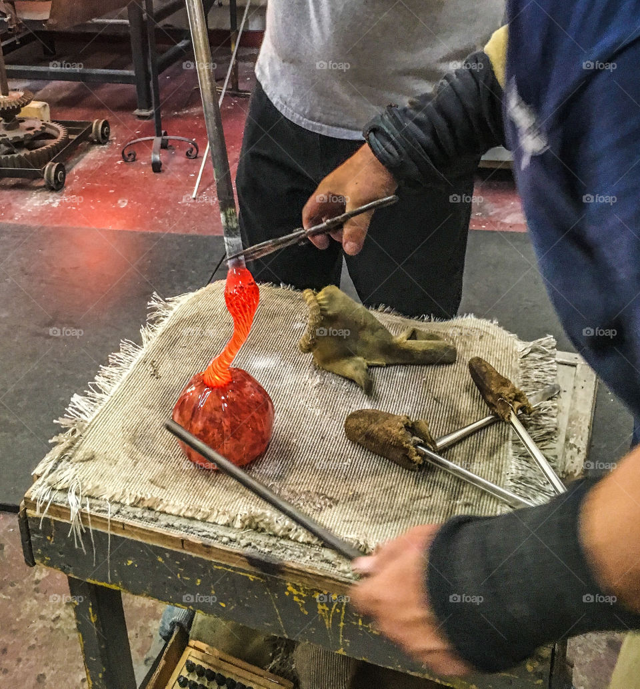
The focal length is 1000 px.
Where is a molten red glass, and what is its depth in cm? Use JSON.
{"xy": [228, 390], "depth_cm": 136.0}
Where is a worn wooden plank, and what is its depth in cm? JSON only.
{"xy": [201, 548], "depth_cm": 121.9}
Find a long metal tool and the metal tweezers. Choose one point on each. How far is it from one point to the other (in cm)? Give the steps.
Long metal tool: pixel (264, 492), depth: about 124.8 cm
Metal tweezers: pixel (307, 233), depth: about 145.2 cm
Difference in the image plane: about 34.9 cm
Depth difference = 145.2 - 124.8 = 20.4 cm
Total distance = sqrt(difference in the image plane^2 + depth difference^2) = sqrt(34.9^2 + 20.4^2) = 40.4 cm
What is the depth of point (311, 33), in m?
1.590
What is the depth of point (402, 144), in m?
1.392
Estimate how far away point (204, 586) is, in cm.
124.2
